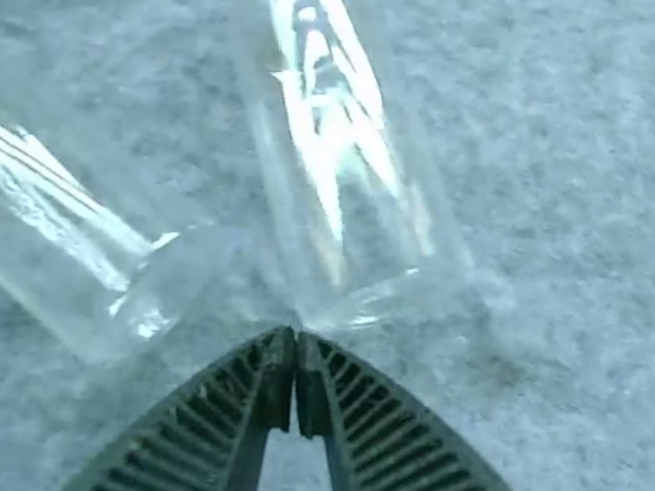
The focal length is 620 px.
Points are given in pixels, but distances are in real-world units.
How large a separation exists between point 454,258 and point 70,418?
104mm

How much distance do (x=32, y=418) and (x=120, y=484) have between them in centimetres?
7.6

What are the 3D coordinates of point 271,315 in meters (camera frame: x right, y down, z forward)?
(-0.014, 0.018, 0.161)

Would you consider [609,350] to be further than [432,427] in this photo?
Yes

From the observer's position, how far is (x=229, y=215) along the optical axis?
0.557 ft

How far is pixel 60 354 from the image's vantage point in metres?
0.155

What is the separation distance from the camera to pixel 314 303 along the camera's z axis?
0.536 ft

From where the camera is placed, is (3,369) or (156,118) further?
(156,118)

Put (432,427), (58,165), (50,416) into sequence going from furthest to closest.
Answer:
(58,165), (50,416), (432,427)

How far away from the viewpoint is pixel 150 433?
9.5 cm

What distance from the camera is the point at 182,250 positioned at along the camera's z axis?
0.543 feet

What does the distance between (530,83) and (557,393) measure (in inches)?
3.68

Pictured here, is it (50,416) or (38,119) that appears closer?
(50,416)

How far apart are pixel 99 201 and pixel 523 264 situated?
0.116 meters

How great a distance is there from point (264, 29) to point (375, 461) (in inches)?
5.58

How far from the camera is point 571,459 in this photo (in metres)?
0.155

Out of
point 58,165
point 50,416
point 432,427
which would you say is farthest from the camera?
point 58,165

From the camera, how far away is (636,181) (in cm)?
18.2

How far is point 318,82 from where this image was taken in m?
0.186

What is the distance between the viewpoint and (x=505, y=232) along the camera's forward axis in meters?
0.174

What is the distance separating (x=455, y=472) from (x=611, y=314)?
0.327ft

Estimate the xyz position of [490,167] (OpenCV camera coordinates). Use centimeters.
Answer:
(4.7, -2.3, 18.0)

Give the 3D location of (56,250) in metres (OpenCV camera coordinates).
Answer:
(-0.070, 0.001, 0.163)
